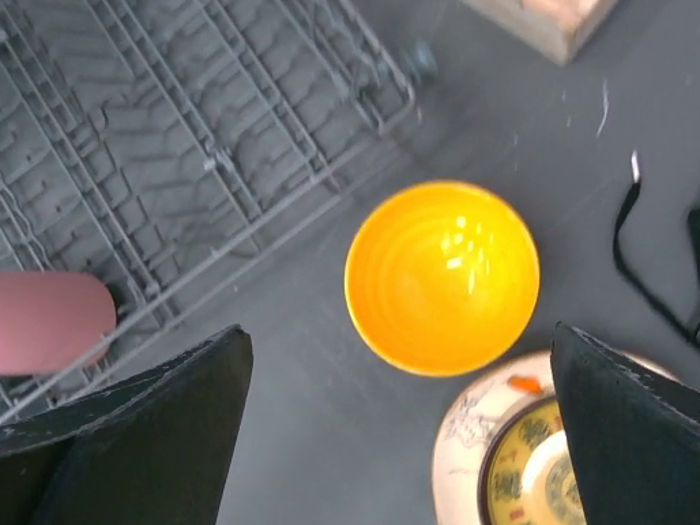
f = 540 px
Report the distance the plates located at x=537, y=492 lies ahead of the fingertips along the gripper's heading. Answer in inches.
About 1.5 inches.
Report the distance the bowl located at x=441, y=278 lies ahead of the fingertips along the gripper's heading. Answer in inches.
About 6.2 inches.
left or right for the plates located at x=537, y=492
Right for the plates located at x=537, y=492.
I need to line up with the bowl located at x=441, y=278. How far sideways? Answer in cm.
Looks like 2.4 centimeters to the right.
